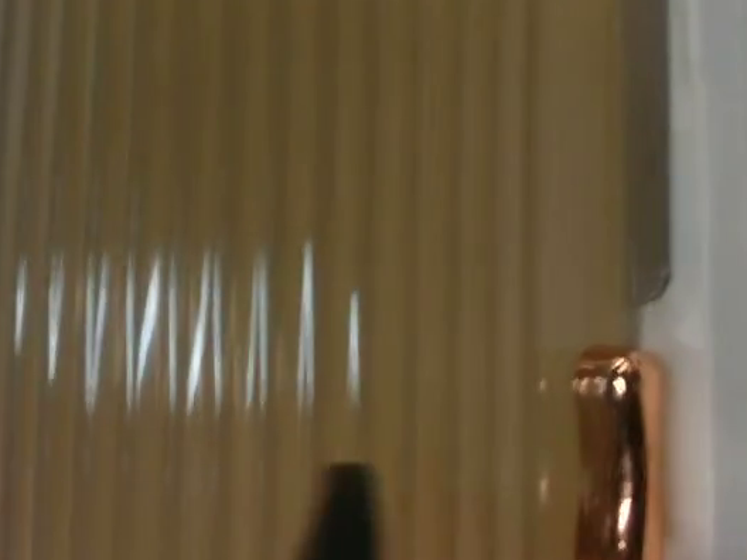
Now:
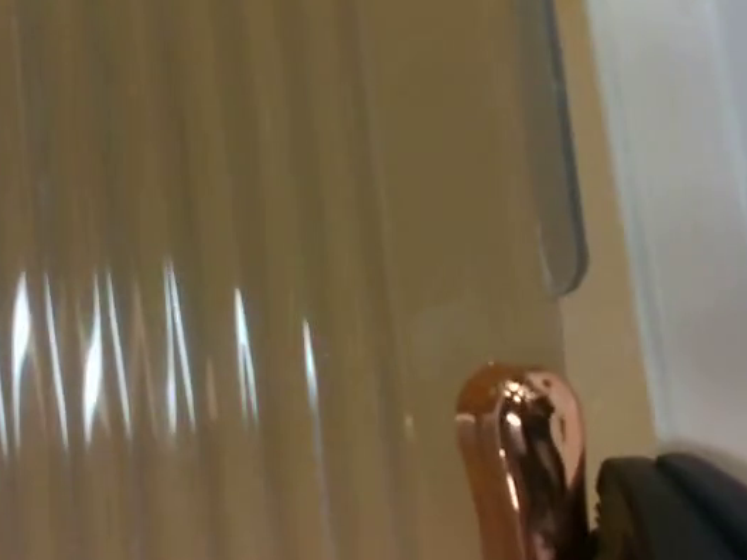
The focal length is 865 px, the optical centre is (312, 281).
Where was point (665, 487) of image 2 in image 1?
on the gripper
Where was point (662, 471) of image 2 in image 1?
on the gripper
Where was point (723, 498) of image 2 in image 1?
on the gripper
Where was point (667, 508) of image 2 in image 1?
on the gripper
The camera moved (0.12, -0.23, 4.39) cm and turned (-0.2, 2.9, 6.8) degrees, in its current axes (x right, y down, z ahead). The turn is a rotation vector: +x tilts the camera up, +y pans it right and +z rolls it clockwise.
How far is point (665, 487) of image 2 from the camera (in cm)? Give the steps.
In image 1: it moves with the camera, so can't triangulate
Estimated depth ~ 10.6 cm
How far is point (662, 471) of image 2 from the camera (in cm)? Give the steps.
In image 1: it moves with the camera, so can't triangulate
Estimated depth ~ 11.2 cm
